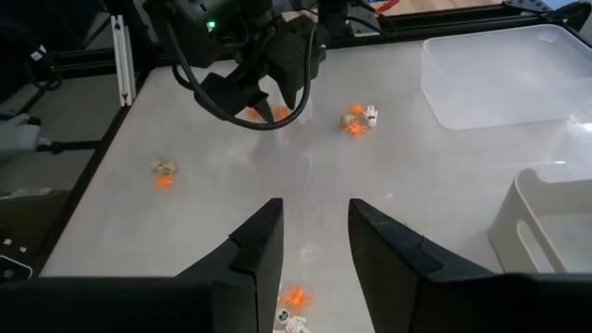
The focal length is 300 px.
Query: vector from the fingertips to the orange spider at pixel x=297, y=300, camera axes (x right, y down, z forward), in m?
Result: -0.008, 0.105, 0.166
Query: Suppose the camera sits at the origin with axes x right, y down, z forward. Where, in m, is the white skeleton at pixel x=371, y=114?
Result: 0.105, -0.070, 0.412
